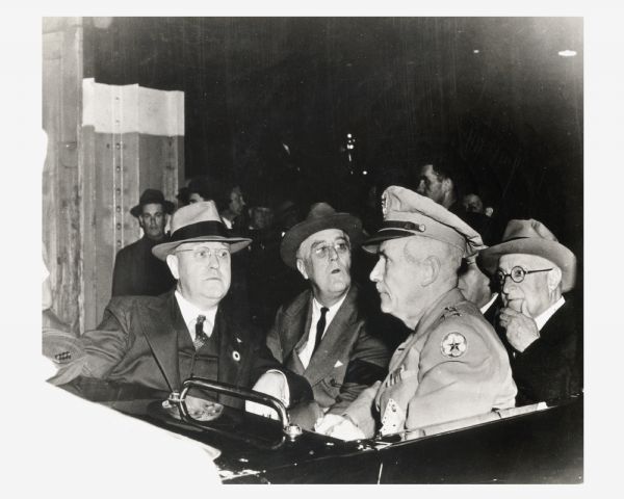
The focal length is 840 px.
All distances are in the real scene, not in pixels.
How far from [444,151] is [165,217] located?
122 cm

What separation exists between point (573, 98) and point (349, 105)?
95 cm

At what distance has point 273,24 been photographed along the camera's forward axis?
3629 millimetres

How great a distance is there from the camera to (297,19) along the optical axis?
3.62m

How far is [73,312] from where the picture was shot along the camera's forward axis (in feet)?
12.0

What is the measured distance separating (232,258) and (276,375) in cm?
54

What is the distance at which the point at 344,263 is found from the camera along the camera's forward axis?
3.60 metres

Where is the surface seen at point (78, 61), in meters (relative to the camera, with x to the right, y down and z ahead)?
(-1.02, -0.82, 3.66)

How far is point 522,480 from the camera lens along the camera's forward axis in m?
3.36

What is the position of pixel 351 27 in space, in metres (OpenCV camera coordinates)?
(0.17, -0.95, 3.61)

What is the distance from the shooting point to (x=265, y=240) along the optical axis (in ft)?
11.9

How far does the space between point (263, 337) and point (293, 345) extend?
14 cm

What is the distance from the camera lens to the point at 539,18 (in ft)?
11.8

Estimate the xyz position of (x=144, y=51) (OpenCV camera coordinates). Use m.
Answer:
(-0.73, -0.86, 3.66)

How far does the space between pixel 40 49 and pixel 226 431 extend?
6.08 feet

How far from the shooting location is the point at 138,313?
363 cm

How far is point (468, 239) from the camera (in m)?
3.53

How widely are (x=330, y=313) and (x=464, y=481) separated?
2.88ft
